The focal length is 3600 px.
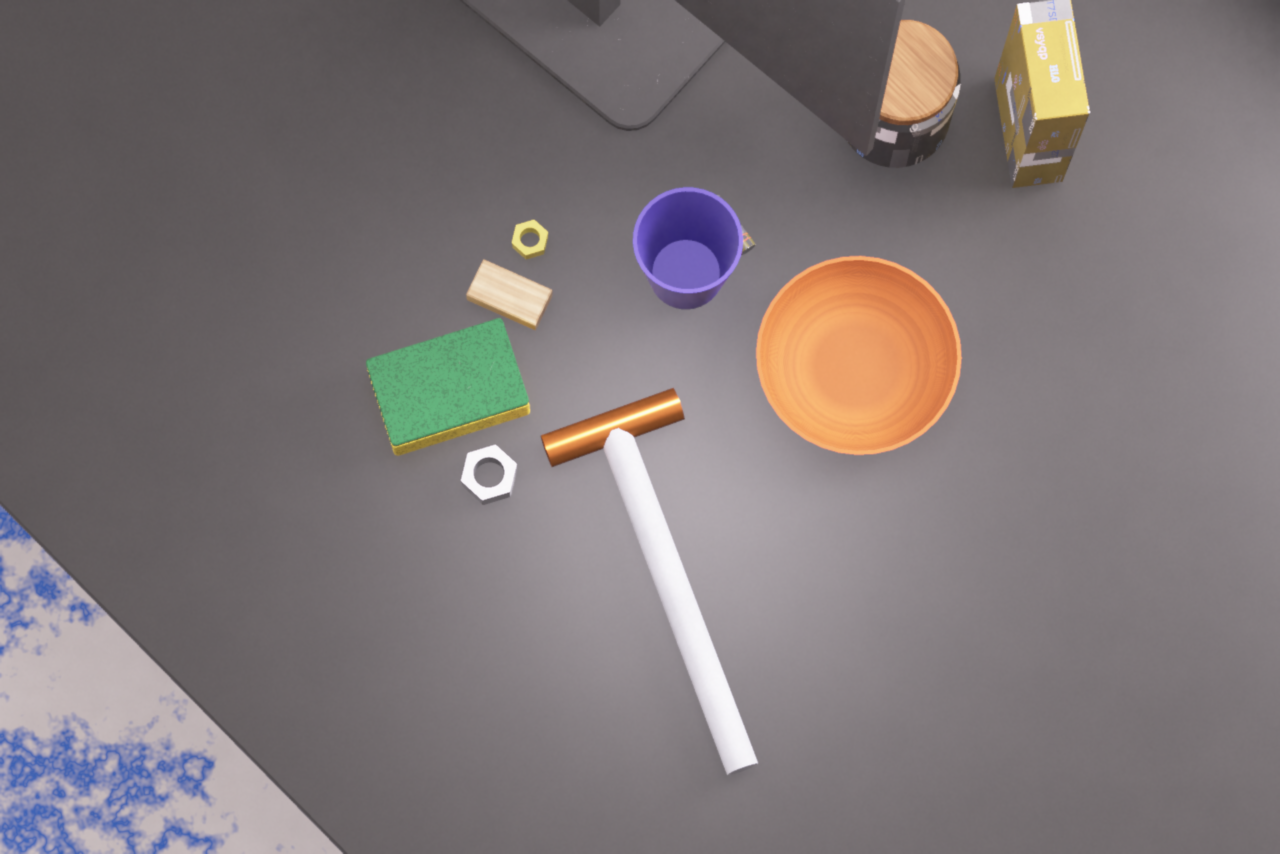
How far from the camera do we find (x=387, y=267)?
2846 millimetres

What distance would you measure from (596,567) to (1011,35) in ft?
1.703

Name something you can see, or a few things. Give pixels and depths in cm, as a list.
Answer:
- hammer [660, 553]: 276.7 cm
- nut [484, 458]: 279.3 cm

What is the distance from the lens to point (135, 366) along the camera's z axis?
9.273 feet

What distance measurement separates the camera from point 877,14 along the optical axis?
8.107 ft

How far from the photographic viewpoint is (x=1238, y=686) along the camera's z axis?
2771 mm

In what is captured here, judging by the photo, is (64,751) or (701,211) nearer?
(701,211)

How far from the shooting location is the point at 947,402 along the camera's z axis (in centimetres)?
278.2

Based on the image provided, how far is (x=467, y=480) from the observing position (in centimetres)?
278.5

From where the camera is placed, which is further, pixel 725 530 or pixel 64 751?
pixel 64 751

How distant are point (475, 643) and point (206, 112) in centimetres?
48.2

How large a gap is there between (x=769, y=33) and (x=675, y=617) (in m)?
0.451

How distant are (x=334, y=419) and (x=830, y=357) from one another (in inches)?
15.41

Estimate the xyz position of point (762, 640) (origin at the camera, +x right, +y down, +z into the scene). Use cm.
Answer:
(9.4, 16.5, 277.8)

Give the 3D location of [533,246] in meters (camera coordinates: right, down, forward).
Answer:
(-0.084, -0.143, 2.850)

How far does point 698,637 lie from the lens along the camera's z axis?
2.753 m

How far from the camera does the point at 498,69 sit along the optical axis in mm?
2885
